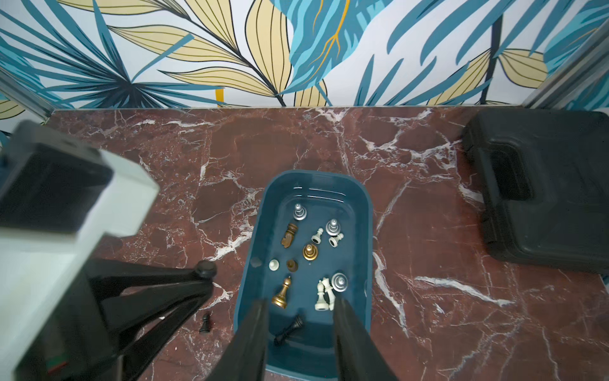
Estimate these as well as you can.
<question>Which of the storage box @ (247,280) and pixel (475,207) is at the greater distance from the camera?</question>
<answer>pixel (475,207)</answer>
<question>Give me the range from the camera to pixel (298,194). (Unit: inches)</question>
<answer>about 15.3 in</answer>
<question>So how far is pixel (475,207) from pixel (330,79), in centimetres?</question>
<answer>about 34.8 cm</answer>
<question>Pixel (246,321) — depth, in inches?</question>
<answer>about 3.1 in</answer>
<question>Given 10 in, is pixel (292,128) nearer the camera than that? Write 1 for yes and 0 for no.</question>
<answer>0</answer>
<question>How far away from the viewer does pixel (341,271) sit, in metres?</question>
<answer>about 0.335 m</answer>
